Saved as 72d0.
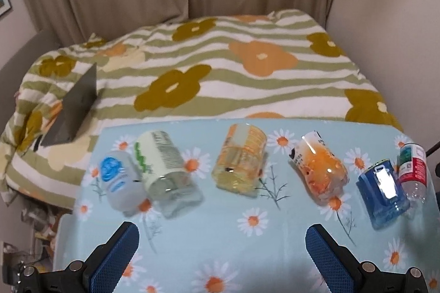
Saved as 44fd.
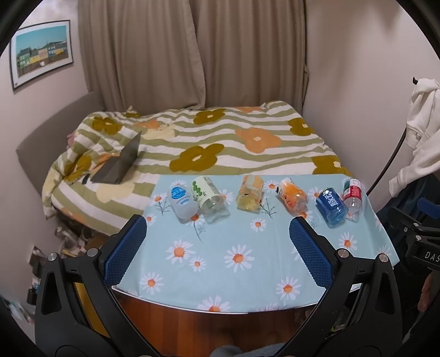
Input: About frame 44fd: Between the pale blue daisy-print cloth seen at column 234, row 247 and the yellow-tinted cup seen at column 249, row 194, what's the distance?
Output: Estimated: 131 mm.
